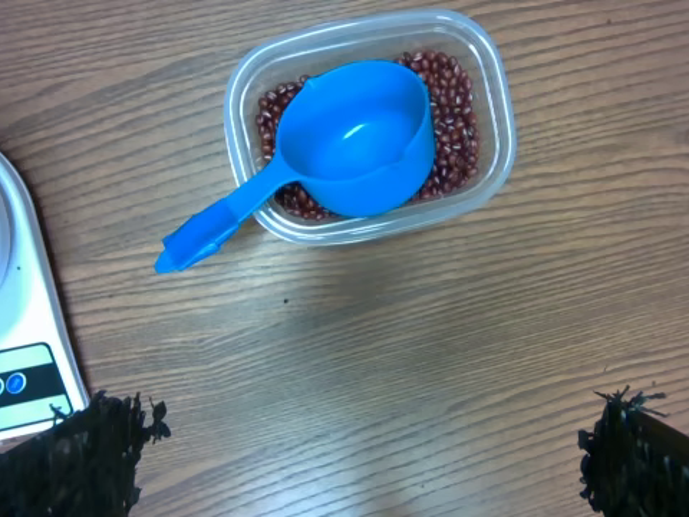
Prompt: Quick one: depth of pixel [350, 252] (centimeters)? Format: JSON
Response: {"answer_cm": 33.7}

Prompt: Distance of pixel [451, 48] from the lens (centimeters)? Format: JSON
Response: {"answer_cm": 27.4}

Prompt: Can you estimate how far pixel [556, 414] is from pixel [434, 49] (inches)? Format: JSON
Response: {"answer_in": 11.1}

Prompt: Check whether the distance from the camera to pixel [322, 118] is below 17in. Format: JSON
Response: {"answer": true}

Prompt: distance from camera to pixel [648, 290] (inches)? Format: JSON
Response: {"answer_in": 13.7}

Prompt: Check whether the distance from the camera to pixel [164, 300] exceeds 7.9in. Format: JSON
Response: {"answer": true}

